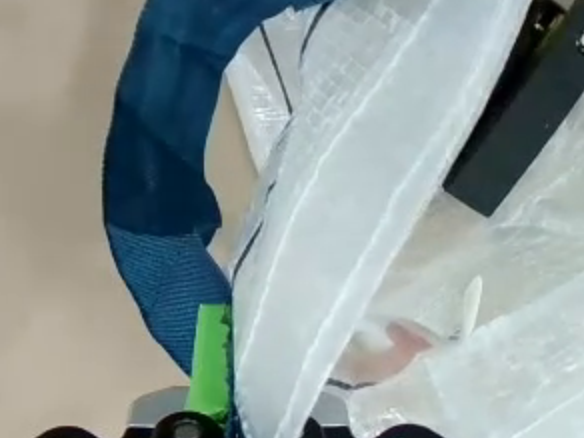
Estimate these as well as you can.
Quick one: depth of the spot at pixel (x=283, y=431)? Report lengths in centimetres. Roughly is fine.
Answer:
It's 10 centimetres away.
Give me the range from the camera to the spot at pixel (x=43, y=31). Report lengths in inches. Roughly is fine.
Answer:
About 14 inches.
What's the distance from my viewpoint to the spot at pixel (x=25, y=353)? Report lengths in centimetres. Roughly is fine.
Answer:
Depth: 39 centimetres.
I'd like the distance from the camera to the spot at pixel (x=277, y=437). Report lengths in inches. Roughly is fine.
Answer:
Looks like 4 inches.
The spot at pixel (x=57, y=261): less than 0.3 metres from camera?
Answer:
No
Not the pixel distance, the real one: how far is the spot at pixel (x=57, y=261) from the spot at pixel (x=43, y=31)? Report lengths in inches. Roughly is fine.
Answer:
Roughly 5 inches in a straight line.
